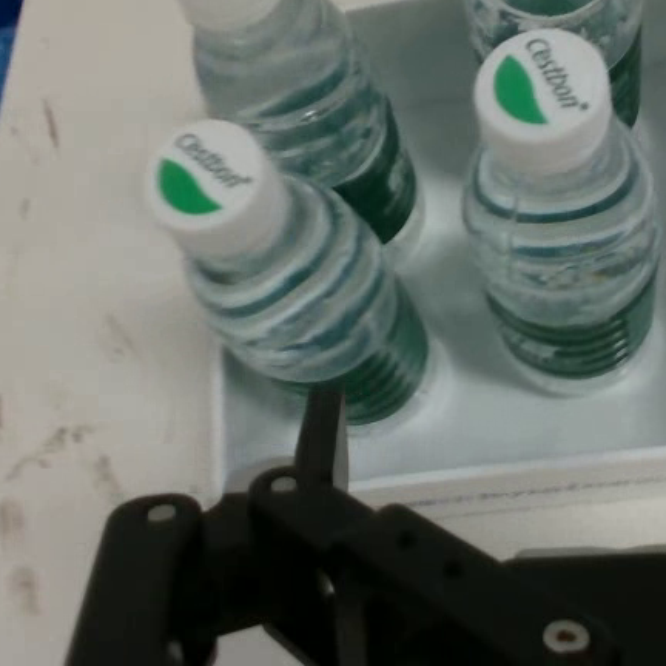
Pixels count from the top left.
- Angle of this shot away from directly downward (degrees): 23
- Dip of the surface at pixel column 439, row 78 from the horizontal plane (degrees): 89
